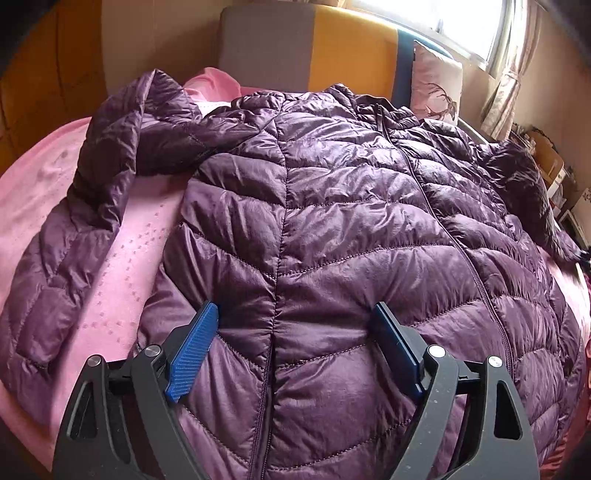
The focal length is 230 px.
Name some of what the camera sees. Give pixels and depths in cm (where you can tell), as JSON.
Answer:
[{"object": "pink bedspread", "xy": [41, 192]}, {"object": "deer-print pillow", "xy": [436, 85], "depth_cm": 63.5}, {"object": "purple quilted puffer jacket", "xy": [332, 207], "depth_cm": 15.3}]

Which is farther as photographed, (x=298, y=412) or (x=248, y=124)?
(x=248, y=124)

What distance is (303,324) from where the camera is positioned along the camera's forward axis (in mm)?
106

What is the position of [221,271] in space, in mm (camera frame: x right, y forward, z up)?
(-41, 121, -14)

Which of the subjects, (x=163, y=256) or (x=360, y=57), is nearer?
(x=163, y=256)

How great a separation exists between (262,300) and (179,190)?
13.3 cm

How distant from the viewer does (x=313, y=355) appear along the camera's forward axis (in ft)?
0.32

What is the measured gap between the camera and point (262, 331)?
0.10 metres

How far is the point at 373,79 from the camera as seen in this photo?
722mm

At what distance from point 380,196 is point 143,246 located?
0.18 m

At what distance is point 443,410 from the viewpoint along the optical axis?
4.1cm

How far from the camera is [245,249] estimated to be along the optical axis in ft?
0.43

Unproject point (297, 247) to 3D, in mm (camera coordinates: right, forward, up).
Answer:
(1, 133, -1)

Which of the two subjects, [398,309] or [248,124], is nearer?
[398,309]

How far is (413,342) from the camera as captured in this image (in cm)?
7.7

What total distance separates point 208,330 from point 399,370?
86 mm

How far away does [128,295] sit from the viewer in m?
0.11

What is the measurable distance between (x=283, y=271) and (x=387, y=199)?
0.10m
